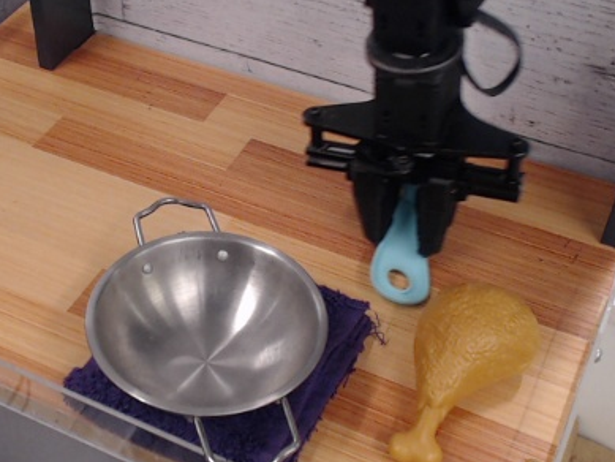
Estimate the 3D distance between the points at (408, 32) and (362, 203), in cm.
9.9
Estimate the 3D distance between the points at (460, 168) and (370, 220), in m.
0.054
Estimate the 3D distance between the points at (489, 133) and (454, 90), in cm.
2.5
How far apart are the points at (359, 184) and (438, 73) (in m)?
0.077
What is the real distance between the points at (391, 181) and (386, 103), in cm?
6.4
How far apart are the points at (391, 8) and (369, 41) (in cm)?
2.6
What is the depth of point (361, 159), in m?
0.440
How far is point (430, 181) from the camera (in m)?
0.431
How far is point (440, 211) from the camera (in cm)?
43.9
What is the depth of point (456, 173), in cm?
42.7
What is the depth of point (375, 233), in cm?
46.8
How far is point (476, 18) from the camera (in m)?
0.387
